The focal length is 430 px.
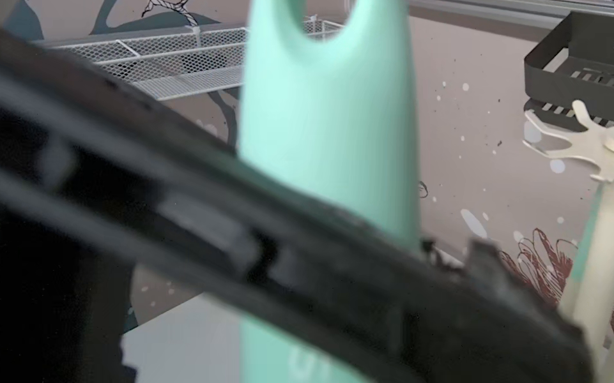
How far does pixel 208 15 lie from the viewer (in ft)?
2.174

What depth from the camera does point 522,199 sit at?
0.644 metres

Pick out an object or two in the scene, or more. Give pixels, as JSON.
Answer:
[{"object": "mint-green handle", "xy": [329, 163]}]

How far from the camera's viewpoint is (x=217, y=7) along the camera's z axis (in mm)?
665

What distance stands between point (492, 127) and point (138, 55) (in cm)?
50.8

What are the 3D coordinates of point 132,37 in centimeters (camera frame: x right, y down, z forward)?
(-20.8, -18.2, 60.2)

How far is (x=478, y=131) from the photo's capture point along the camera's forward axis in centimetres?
67.6

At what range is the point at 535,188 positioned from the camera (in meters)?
0.619

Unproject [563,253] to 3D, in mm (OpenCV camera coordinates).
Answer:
(403, 92, 608)

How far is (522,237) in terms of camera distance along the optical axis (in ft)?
2.173

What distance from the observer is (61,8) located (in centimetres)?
58.0

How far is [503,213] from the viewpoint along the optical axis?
2.233 ft

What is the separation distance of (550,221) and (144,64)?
60.6cm
